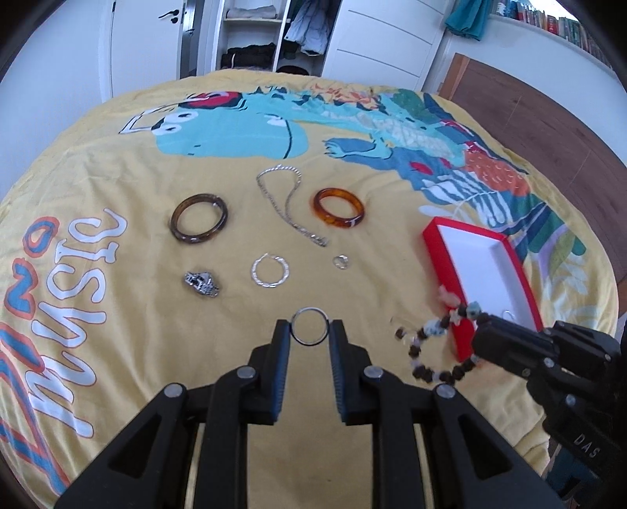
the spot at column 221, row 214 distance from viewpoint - 11.2 inches
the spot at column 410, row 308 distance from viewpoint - 10.1 inches
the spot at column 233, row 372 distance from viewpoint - 3.1 inches
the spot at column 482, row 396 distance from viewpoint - 7.7 inches
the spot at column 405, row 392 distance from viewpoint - 2.6 inches
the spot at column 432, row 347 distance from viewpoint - 9.1 inches
